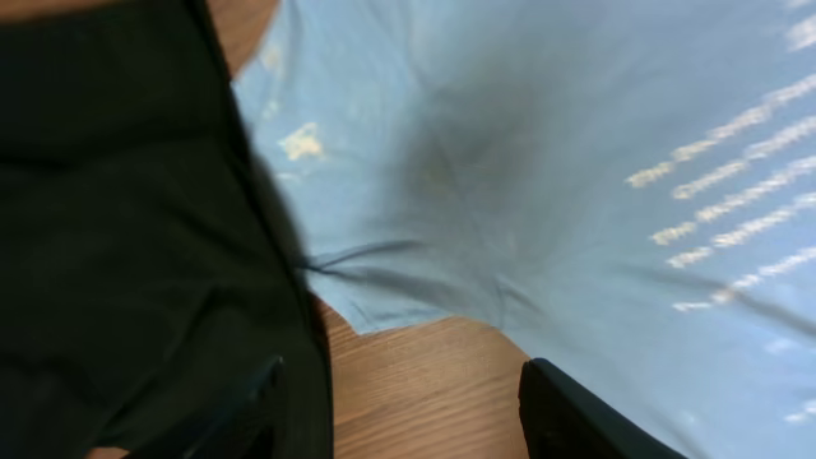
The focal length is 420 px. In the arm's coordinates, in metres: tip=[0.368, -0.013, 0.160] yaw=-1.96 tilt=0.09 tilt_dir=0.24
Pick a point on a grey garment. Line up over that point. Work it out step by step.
Grey garment: at (537, 154)
Going straight down, the gripper lands at: (420, 191)
Offset right in the picture ≈ 0.066 m
Offset up in the picture ≈ 0.024 m
Picture right, in the arm's axes = (cos(yaw), sin(yaw)) = (cos(-1.96), sin(-1.96)) = (-0.379, -0.925)
Picture up, in the arm's axes = (-sin(yaw), cos(yaw)) = (0.925, -0.379)
Move = offset right × picture right + offset up × picture up = 0.066 × (-0.379, -0.925) + 0.024 × (0.925, -0.379) = (-0.003, -0.070) m
Target = tip + move = (0.368, -0.013) + (-0.003, -0.070) = (0.365, -0.083) m
Distance to move = √((-0.003)² + (-0.070)²) = 0.070 m
Lined up before moving (within 0.02 m)? 0.070 ≥ 0.02, so no
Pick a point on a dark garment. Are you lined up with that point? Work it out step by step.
Dark garment: at (154, 310)
Going straight down, the gripper lands at: (420, 191)
Offset right in the picture ≈ -0.183 m
Offset up in the picture ≈ -0.088 m
Picture right, in the arm's axes = (cos(yaw), sin(yaw)) = (cos(-1.96), sin(-1.96)) = (-0.379, -0.925)
Picture up, in the arm's axes = (-sin(yaw), cos(yaw)) = (0.925, -0.379)
Move = offset right × picture right + offset up × picture up = -0.183 × (-0.379, -0.925) + (-0.088) × (0.925, -0.379) = (-0.012, 0.203) m
Target = tip + move = (0.368, -0.013) + (-0.012, 0.203) = (0.356, 0.190) m
Distance to move = √((-0.012)² + 0.203²) = 0.203 m
Lined up (within 0.02 m)? 0.203 ≥ 0.02, so no
